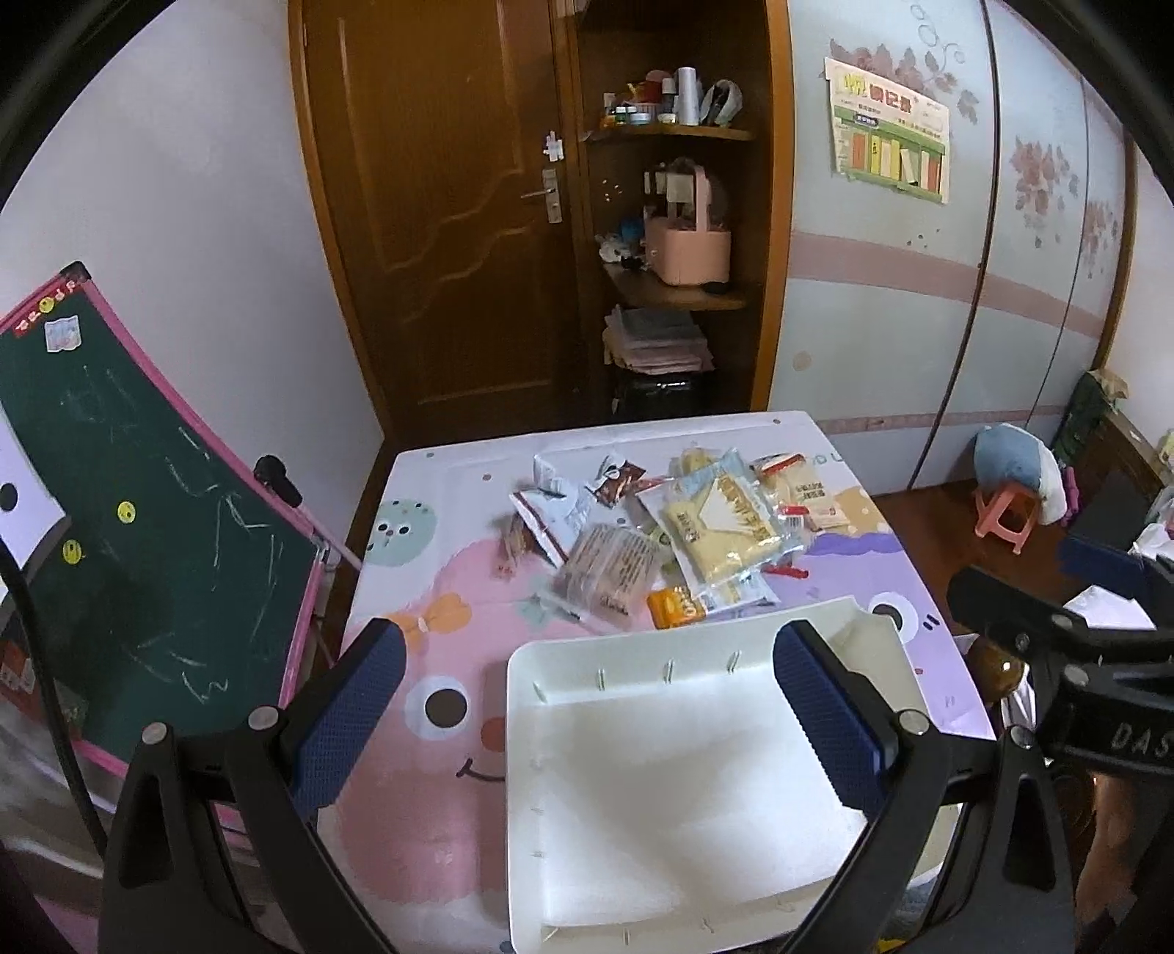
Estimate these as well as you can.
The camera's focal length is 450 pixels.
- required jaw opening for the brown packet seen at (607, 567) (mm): 88
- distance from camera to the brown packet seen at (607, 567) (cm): 43.1
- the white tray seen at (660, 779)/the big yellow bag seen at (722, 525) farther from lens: big yellow bag
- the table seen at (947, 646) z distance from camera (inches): 13.9
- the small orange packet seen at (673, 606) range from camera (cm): 42.3
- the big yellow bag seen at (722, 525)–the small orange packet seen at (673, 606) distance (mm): 99
